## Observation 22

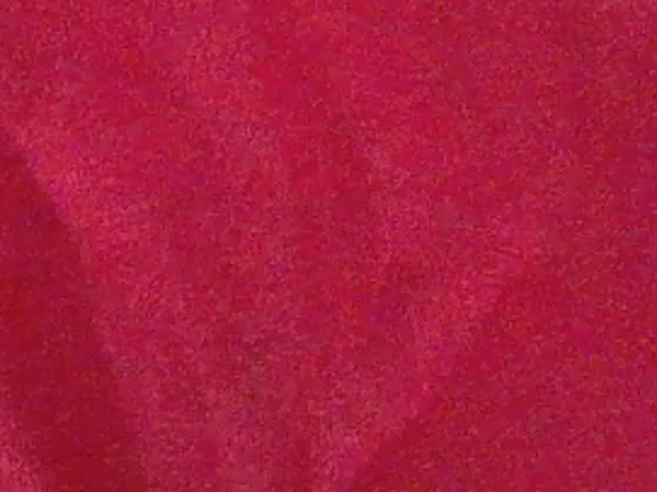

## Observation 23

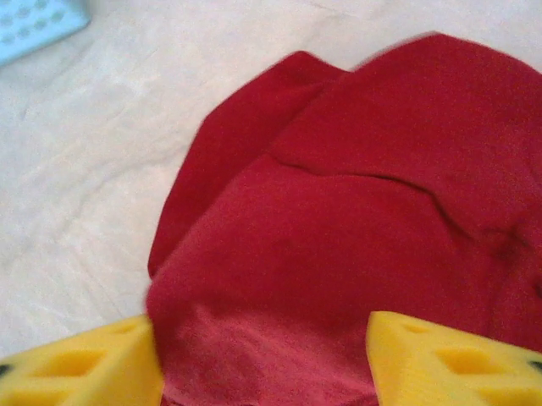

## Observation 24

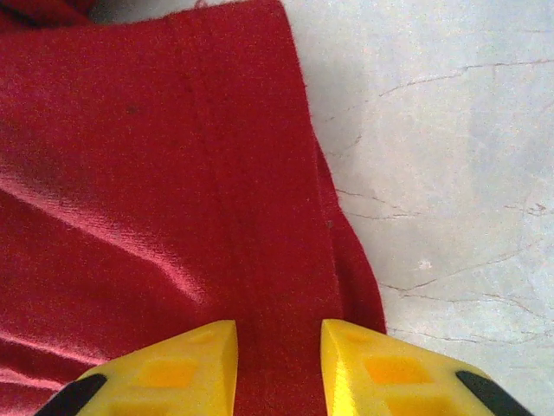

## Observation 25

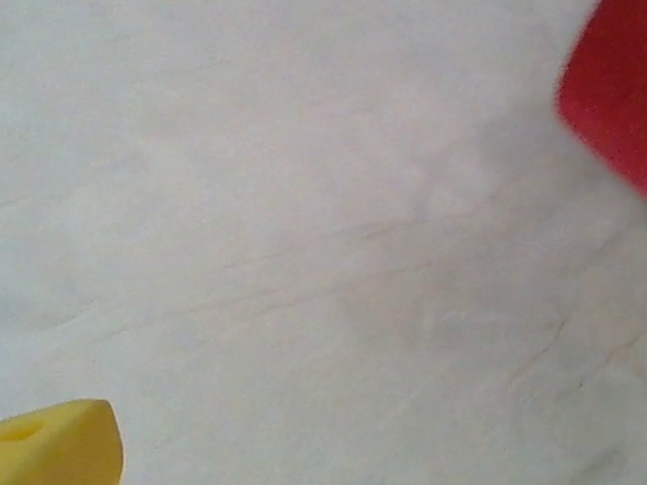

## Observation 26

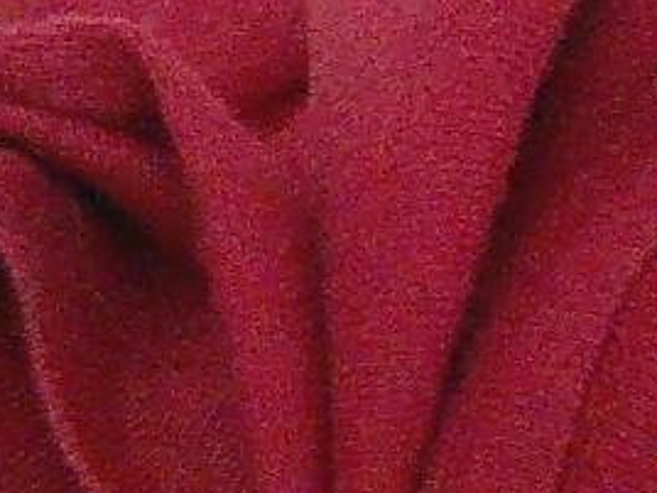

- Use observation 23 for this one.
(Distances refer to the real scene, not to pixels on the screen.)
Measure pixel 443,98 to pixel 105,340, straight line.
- around 18.6 cm
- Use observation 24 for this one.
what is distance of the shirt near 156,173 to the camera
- around 8.7 cm
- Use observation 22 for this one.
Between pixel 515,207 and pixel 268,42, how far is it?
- around 4.3 cm
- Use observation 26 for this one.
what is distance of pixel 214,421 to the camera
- around 6.8 cm
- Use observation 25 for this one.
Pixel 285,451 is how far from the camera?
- around 17.7 cm
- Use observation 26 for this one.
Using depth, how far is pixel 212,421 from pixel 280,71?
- around 11.3 cm
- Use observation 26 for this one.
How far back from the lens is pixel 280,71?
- around 17.3 cm
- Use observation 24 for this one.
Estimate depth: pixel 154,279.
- around 9.9 cm
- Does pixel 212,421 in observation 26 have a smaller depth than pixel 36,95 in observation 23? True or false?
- true
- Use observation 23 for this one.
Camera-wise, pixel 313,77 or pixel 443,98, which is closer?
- pixel 443,98
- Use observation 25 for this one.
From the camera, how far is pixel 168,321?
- around 18.3 cm
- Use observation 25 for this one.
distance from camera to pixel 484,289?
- around 15.3 cm
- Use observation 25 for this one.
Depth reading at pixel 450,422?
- around 16.0 cm
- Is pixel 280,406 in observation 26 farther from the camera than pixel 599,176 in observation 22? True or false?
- false
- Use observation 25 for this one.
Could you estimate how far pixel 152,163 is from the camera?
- around 17.7 cm
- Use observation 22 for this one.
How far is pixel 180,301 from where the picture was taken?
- around 12.4 cm
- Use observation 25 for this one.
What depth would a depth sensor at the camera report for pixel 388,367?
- around 16.4 cm
